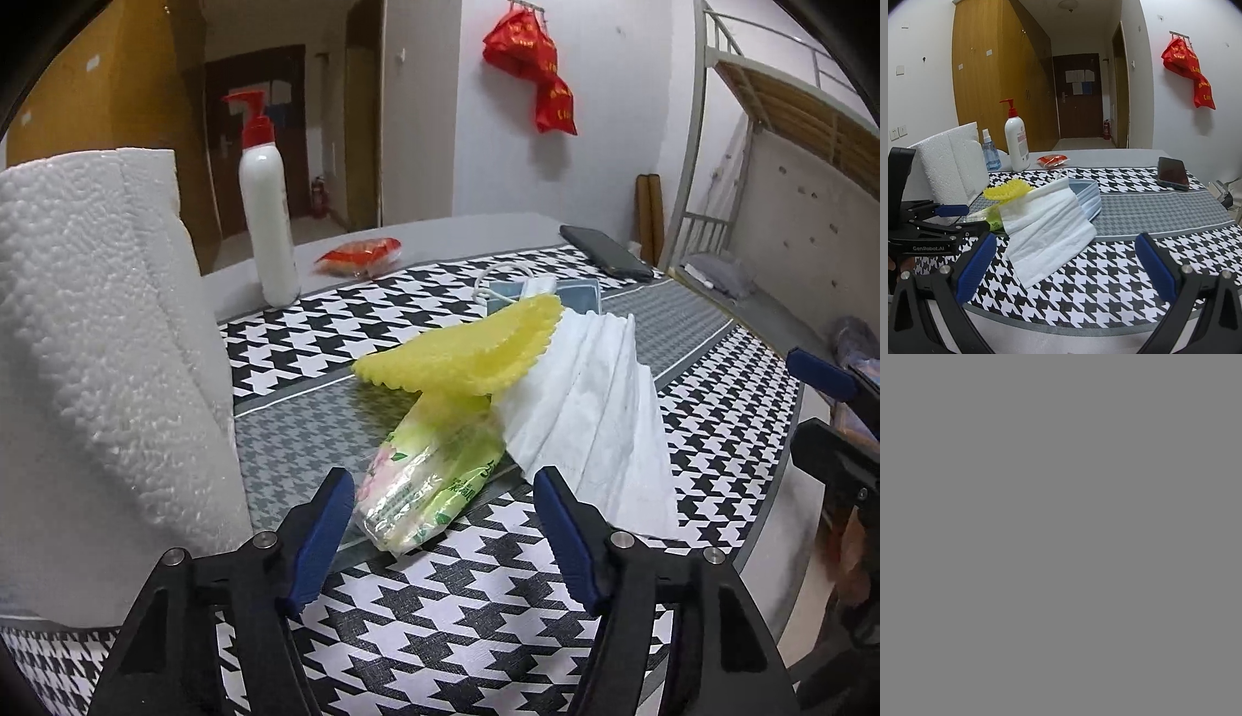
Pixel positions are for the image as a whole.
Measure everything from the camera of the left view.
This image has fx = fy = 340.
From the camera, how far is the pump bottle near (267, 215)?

About 8.6 inches.

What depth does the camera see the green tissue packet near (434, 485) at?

About 5.1 inches.

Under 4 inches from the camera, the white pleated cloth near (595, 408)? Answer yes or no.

No.

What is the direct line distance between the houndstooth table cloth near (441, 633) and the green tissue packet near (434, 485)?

About 2.4 inches.

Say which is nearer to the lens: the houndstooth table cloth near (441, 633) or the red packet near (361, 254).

The houndstooth table cloth.

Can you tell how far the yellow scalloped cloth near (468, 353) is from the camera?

About 4.9 inches.

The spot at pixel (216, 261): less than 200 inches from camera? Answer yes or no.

Yes.

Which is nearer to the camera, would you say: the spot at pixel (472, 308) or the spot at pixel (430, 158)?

The spot at pixel (472, 308).

